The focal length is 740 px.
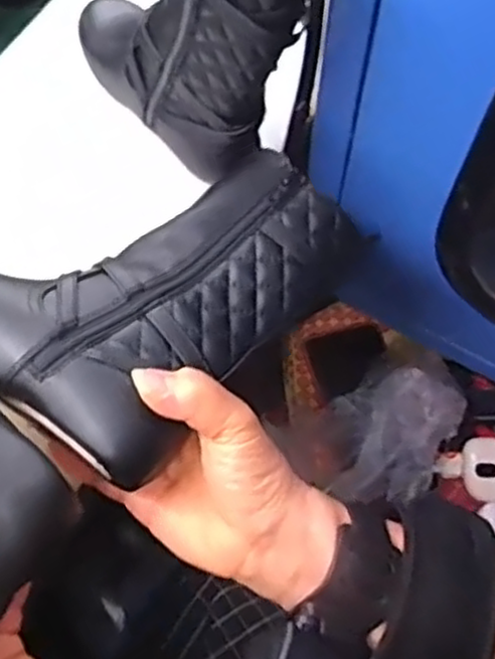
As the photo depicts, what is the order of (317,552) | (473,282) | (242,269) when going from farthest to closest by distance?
(473,282) > (242,269) > (317,552)

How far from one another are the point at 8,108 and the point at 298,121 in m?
0.229

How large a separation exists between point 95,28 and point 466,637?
44.5 cm

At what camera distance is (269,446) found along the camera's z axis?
380 millimetres

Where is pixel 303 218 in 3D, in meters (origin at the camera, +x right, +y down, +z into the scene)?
(0.032, -0.065, 0.424)

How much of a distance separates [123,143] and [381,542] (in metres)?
0.321

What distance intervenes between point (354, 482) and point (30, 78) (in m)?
0.429

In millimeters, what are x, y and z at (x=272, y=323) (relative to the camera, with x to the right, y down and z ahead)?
(13, -4, 408)

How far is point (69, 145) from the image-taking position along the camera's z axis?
53.5 centimetres

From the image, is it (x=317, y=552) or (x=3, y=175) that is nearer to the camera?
(x=317, y=552)

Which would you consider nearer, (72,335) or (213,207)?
(72,335)

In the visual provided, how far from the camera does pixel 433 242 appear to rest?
1.754 feet

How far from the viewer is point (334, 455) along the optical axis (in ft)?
2.342

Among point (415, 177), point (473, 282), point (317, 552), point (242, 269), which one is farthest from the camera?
point (473, 282)

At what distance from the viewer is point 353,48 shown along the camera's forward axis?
1.378 feet

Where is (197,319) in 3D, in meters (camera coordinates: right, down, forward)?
(-0.027, -0.006, 0.395)

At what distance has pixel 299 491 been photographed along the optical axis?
0.382 metres

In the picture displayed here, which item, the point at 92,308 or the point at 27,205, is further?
the point at 27,205

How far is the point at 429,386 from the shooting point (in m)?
0.628

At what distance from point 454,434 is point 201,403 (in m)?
0.405

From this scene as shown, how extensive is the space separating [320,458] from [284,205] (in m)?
0.349

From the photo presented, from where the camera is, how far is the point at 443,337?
2.130ft

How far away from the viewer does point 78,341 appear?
1.227ft
